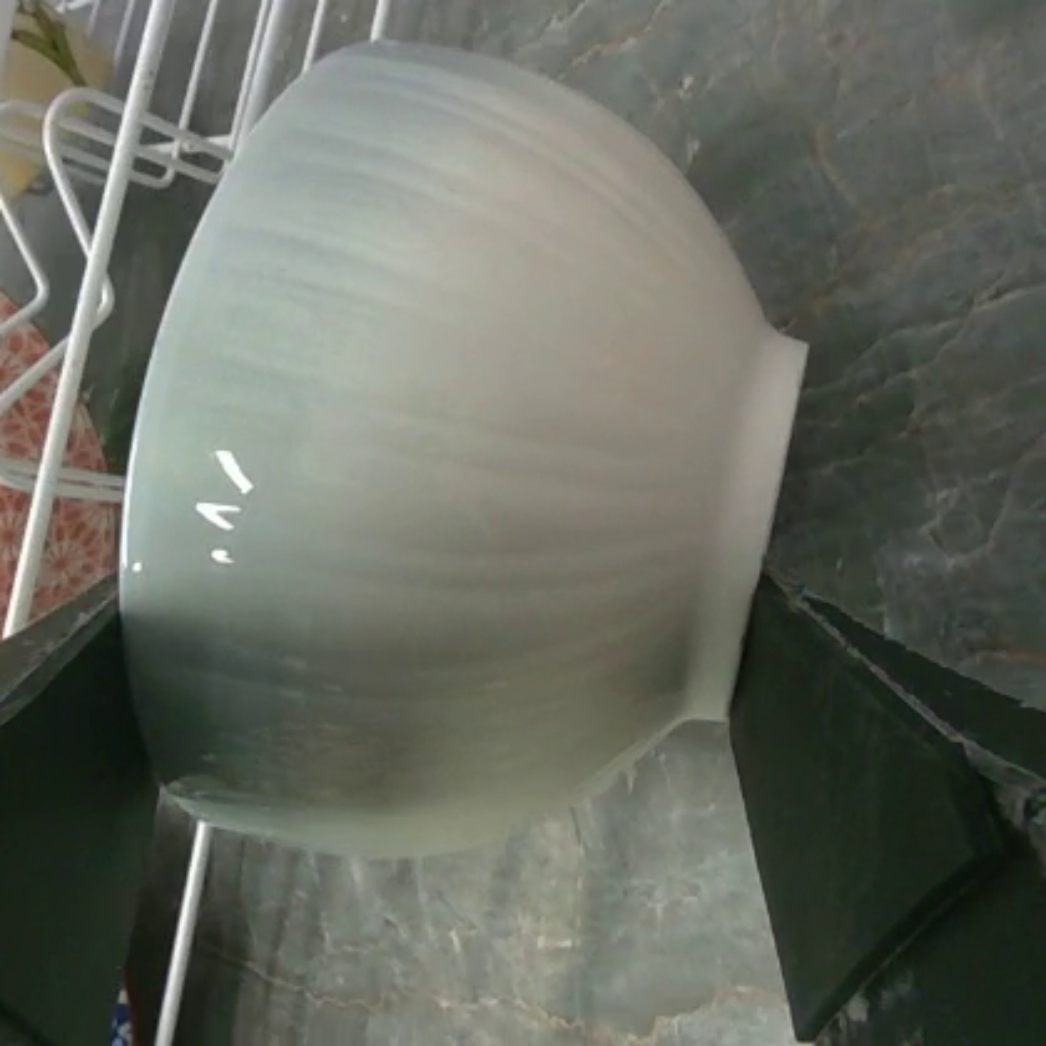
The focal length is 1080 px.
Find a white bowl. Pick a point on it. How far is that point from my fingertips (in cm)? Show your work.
Where the fingertips would meet: pixel (451, 573), depth: about 15.0 cm
White bowl: pixel (464, 409), depth: about 10.8 cm
Forward = object depth - fingertip depth = 10.8 - 15.0 = -4.2 cm
Right of the fingertips: about 0.2 cm
Down from the fingertips: about -2.1 cm
Total distance = sqrt(forward^2 + right^2 + down^2) = sqrt((-4.2)^2 + 0.2^2 + (-2.1)^2) = 4.7 cm
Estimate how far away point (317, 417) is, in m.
0.108
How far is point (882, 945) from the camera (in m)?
0.091
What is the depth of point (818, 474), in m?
0.180
